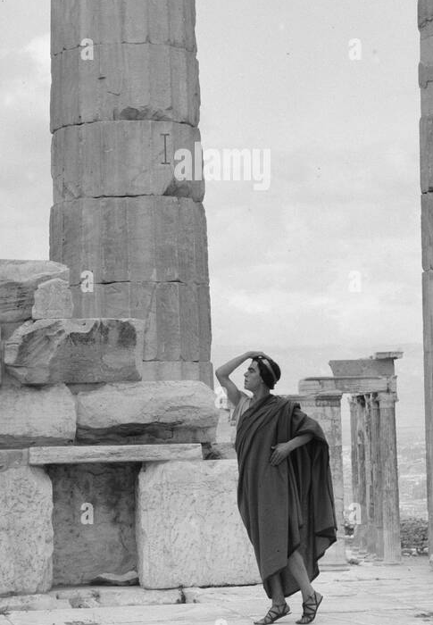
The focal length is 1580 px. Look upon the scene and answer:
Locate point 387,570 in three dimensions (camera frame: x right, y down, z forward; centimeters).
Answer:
(154, 231, 1443)

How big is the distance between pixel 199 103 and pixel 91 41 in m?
1.45

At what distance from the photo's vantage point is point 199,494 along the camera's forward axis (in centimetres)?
1037

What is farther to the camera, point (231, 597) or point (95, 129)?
point (95, 129)

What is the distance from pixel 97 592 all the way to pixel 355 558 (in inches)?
658

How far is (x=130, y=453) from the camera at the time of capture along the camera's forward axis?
10.3 metres

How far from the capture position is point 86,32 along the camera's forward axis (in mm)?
17448

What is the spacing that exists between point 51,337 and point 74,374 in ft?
0.98

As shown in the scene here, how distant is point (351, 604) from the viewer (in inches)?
408

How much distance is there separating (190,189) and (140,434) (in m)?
7.13

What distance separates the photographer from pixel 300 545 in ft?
30.0

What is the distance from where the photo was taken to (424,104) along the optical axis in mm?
18913

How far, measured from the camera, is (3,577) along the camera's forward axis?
10.1 metres

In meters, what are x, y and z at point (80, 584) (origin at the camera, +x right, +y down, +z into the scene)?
(-0.90, 1.80, 10.65)

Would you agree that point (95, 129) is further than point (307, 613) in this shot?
Yes

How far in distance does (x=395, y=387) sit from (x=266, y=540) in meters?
21.9

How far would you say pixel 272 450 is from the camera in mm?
9133

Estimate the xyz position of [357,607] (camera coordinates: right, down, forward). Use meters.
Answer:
(0.89, 1.85, 10.08)

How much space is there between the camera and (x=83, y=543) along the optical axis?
1070 centimetres

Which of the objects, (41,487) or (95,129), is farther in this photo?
(95,129)

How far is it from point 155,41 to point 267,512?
944cm
